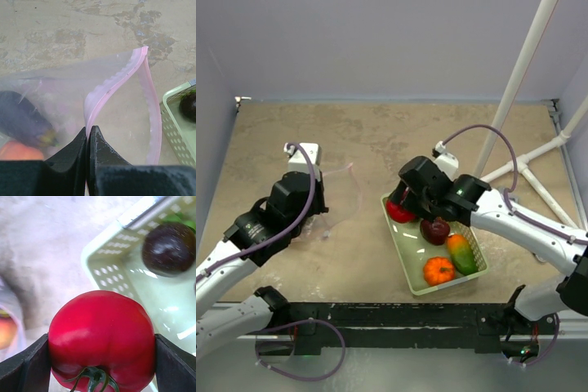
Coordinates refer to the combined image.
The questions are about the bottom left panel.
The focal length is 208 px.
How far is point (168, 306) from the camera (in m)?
0.291
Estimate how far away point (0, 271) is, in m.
0.439
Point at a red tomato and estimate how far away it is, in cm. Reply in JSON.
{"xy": [101, 337], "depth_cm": 11.8}
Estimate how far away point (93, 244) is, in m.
0.230
